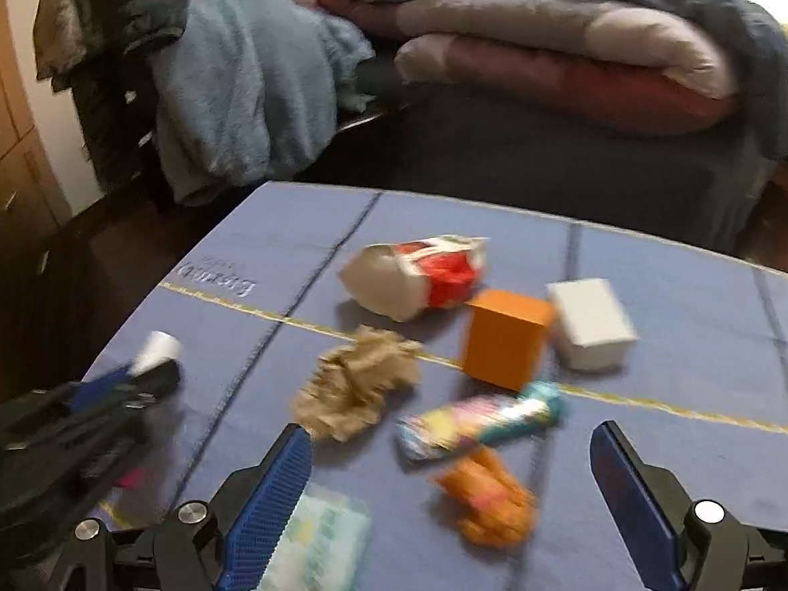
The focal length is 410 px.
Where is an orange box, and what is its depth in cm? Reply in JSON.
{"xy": [506, 336], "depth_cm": 18.3}
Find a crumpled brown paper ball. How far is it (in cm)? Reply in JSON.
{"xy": [358, 383], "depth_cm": 17.8}
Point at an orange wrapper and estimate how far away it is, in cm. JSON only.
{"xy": [489, 504], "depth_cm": 14.7}
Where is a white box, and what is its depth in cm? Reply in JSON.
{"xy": [593, 323], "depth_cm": 21.0}
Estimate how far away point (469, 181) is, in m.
0.66
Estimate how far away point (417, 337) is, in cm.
23.2
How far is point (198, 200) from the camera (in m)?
0.54
